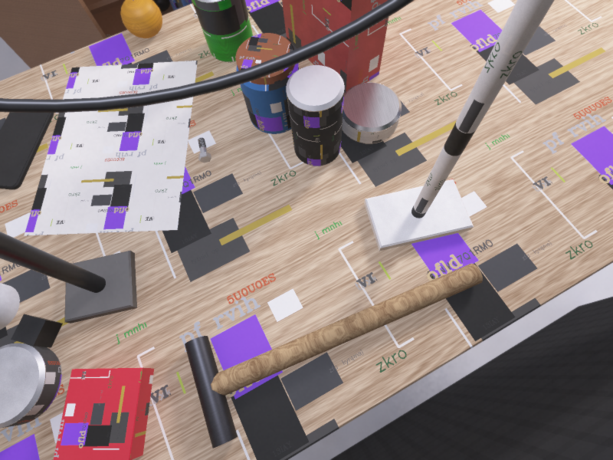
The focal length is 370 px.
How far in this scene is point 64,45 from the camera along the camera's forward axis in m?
1.18

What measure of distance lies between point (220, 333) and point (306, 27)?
439 mm

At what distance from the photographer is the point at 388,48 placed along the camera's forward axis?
1.930 feet

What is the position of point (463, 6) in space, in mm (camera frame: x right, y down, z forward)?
(263, -372, 614)

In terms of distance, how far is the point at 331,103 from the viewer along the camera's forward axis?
404mm

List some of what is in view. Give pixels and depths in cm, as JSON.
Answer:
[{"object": "box", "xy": [105, 414], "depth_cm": 38.2}, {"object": "can", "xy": [370, 113], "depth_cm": 50.1}, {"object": "bolt", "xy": [203, 151], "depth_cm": 51.8}, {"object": "jar", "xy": [267, 88], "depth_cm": 45.0}]

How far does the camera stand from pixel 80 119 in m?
0.57

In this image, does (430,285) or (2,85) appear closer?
(430,285)

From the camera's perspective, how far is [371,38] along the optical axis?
48.9 centimetres

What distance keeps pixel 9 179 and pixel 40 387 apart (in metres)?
0.30

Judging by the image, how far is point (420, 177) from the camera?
0.50 meters

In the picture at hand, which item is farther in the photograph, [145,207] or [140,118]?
[140,118]

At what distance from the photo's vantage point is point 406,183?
497 millimetres

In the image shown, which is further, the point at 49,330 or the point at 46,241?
the point at 46,241

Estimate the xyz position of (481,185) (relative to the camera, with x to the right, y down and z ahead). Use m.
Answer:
(0.233, -0.060, 0.491)

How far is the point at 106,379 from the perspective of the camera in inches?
15.53

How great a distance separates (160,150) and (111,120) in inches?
4.02

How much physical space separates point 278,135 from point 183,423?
386 millimetres
